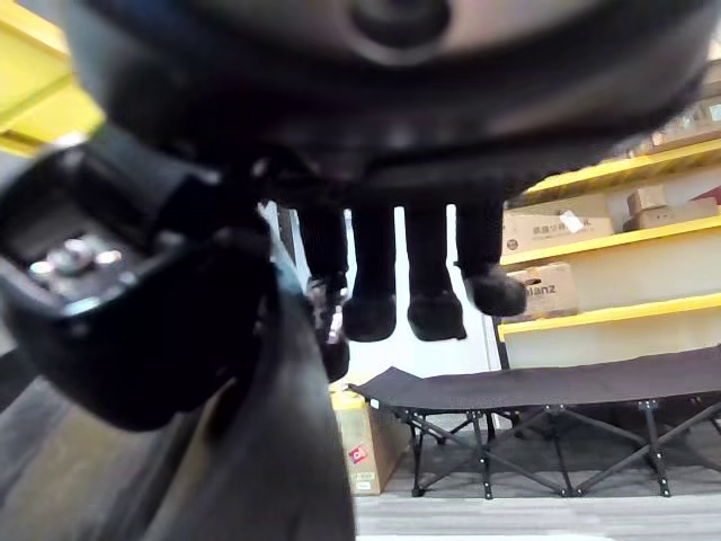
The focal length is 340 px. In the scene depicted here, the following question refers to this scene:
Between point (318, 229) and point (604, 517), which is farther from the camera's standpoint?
point (604, 517)

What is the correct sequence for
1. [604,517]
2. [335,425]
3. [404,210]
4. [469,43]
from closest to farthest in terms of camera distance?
[469,43], [335,425], [404,210], [604,517]

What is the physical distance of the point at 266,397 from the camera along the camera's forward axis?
6.2cm

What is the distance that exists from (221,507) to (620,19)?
8.6 centimetres

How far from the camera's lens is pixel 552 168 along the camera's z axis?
6.0 centimetres

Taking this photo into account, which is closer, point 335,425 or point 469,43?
point 469,43

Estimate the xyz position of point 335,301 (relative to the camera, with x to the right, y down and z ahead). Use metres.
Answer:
(-0.010, 0.008, 0.107)

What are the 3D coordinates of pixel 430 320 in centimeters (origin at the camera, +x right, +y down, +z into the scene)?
(2.1, 1.5, 11.6)

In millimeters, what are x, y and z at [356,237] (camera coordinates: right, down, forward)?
(-4, -13, 109)

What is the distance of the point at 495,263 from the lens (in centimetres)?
11.4

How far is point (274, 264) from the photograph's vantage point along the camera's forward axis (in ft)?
0.232

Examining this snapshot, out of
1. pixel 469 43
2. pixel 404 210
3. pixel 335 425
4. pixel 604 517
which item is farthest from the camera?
pixel 604 517

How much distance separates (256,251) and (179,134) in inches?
0.86

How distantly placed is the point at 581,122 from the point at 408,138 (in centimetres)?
2.5

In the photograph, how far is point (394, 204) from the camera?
74mm

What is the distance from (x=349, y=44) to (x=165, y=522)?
0.249 feet

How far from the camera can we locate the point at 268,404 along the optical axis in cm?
6.1

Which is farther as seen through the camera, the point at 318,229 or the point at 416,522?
the point at 416,522

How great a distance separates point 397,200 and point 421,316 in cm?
5.6

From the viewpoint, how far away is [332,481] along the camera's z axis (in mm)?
66

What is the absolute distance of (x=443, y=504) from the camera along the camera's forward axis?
140.1 centimetres

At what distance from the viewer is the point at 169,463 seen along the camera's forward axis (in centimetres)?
5.7

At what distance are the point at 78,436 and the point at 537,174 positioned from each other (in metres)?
0.086
